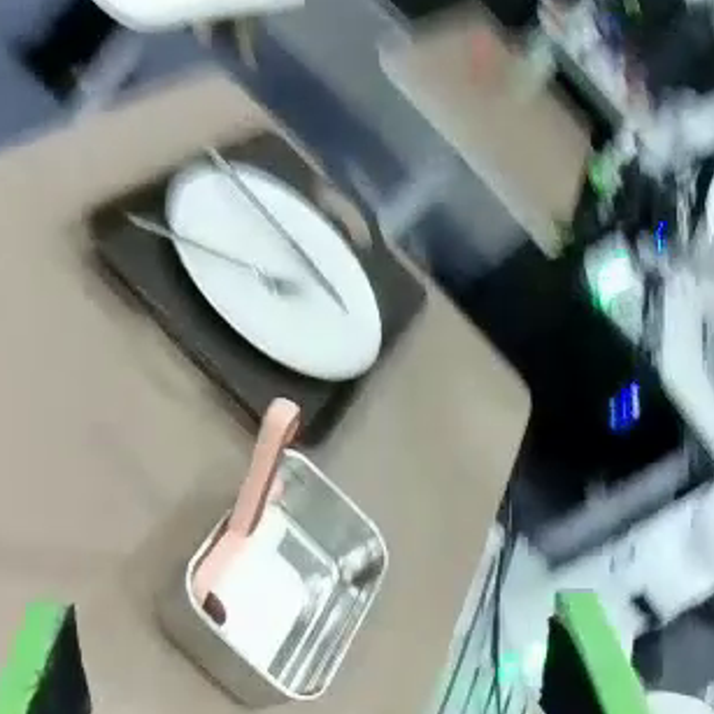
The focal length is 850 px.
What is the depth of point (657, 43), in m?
3.862
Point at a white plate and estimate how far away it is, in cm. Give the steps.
Position in the image: (301, 329)
Endpoints: (179, 173), (372, 366)
Span in the image = √((372 - 179)² + (366 - 173)²) = 273 px
Real span ≈ 26.7 cm
Depth = focal length · real span / span in the image = 850 · 26.7 / 273 = 83.1 cm
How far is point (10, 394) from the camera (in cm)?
57.5
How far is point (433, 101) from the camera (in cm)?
183.6
